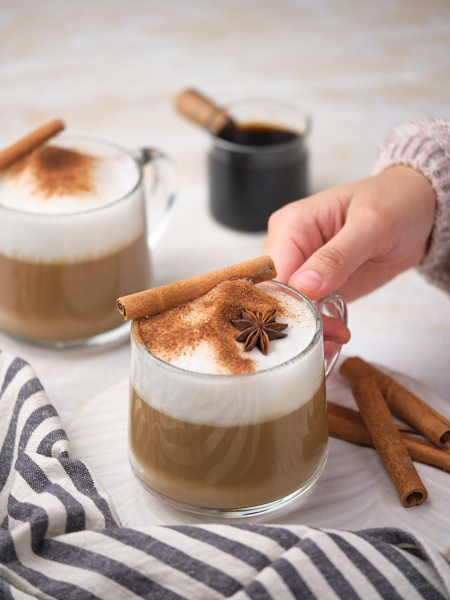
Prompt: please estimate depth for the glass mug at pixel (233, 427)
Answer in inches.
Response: Estimated at 18.3 in.

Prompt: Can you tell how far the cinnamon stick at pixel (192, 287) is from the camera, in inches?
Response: Somewhere near 19.8 in.

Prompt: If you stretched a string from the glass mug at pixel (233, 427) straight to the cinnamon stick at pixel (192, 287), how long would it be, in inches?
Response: I get 3.0 in.

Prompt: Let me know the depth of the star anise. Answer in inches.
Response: 18.6 in, roughly.

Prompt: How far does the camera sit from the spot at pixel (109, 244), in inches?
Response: Looks like 24.2 in.

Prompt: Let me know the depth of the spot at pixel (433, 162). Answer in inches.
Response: Looks like 25.9 in.

